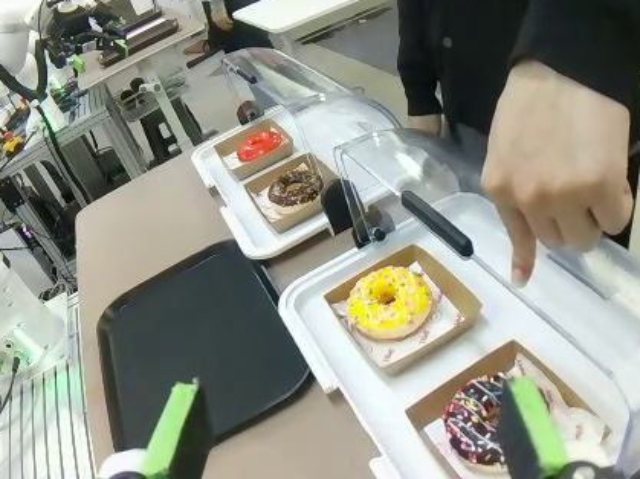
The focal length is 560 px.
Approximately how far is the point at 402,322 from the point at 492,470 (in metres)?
0.196

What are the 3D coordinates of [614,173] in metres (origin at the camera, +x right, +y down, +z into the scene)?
(0.154, -0.034, 0.262)

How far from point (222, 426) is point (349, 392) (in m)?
0.154

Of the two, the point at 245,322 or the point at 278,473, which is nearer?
the point at 278,473

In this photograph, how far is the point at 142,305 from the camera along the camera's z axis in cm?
84.4

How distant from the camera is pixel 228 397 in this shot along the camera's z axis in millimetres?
622

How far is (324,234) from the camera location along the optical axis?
0.801 metres

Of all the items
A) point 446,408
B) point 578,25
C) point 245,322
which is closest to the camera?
point 578,25

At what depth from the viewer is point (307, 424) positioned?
1.799 feet

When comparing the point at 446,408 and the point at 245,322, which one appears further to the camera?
the point at 245,322

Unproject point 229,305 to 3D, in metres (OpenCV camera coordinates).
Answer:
(-0.124, 0.092, 0.759)

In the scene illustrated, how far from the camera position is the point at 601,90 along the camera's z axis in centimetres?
26.4

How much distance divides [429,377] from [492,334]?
0.245 feet

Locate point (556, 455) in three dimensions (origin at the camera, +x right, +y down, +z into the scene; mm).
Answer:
(46, 42, 96)

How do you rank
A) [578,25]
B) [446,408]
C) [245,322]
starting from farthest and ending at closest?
[245,322], [446,408], [578,25]

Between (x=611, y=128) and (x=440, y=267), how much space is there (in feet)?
1.121

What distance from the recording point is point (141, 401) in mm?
673

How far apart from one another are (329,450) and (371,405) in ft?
0.201

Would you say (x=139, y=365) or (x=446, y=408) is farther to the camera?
(x=139, y=365)

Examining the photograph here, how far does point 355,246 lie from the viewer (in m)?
0.747

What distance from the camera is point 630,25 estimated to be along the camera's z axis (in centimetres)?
25.4

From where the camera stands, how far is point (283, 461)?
52.3 centimetres

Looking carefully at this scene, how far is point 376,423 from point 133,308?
49.9cm
